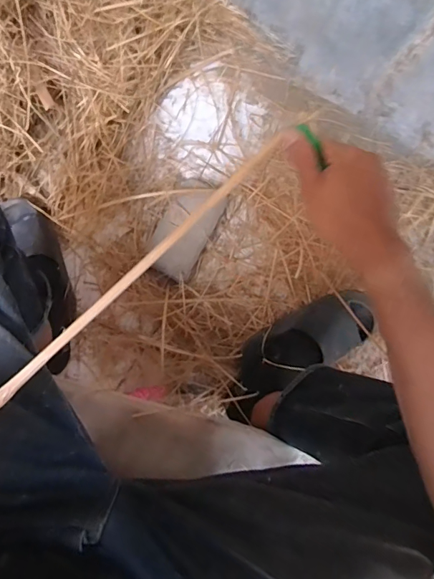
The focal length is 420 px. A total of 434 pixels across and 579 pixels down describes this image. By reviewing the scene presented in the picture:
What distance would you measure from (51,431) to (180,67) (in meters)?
0.851

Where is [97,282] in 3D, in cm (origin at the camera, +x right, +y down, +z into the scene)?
(-25.8, -2.0, 87.7)

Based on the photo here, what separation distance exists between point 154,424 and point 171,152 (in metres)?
0.584

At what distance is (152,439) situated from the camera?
61.1 centimetres

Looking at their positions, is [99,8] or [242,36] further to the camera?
[242,36]

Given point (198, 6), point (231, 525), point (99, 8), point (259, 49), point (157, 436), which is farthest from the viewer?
point (259, 49)

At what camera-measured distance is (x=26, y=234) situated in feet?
2.611

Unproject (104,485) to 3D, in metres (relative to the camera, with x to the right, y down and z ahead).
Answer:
(-0.132, 0.219, 0.515)

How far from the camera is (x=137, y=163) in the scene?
0.903 m

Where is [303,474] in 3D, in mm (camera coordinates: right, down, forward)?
(88, 189, 489)

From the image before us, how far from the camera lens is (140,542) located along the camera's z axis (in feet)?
1.603

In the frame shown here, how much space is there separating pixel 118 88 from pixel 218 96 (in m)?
0.251

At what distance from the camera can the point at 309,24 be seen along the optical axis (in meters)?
0.818

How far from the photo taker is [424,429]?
0.364m

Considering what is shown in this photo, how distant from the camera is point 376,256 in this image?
14.65 inches

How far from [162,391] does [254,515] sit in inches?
15.72

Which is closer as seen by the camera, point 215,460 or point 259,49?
point 215,460

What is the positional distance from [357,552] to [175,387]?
1.542ft

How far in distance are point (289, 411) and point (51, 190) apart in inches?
25.54

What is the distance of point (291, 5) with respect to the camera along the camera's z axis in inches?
31.45

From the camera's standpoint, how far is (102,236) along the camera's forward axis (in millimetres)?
881

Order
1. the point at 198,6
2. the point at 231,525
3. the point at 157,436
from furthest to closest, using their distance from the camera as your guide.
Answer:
the point at 198,6, the point at 157,436, the point at 231,525
